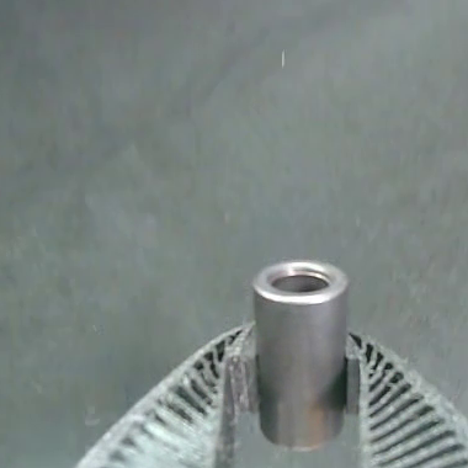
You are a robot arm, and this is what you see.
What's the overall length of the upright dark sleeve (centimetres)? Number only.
4.1
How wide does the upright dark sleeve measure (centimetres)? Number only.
1.8
